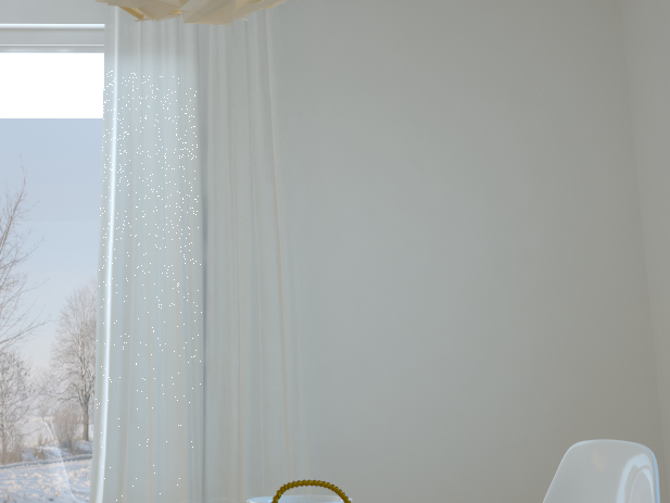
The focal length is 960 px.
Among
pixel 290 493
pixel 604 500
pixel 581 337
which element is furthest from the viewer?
pixel 581 337

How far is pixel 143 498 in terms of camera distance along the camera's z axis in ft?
11.1

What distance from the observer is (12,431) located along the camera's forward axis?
356cm

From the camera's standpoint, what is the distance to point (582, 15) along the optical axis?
3.96 m

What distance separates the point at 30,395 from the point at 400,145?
170cm

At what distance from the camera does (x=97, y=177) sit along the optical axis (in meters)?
3.72

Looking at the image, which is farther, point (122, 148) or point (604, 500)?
point (122, 148)

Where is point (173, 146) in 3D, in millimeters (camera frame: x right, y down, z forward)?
(-611, -398, 3595)

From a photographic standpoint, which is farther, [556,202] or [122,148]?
[556,202]

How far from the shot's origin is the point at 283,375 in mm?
3546

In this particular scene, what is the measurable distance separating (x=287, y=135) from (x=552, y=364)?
1.34 m

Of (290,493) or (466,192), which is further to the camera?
(466,192)

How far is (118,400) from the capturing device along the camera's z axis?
345cm

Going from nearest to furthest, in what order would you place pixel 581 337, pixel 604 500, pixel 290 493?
pixel 604 500, pixel 290 493, pixel 581 337

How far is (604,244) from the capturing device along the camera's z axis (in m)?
3.83

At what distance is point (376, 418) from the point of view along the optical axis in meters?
3.63

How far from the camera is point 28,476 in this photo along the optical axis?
3540 millimetres

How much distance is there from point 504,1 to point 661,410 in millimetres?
1730

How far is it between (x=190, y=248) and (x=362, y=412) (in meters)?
0.88

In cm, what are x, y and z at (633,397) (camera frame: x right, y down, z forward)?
(114, 56, 376)

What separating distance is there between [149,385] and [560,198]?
5.74 feet

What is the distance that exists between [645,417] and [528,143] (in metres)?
1.15

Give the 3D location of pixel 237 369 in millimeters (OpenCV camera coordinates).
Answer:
(-356, 429, 3513)
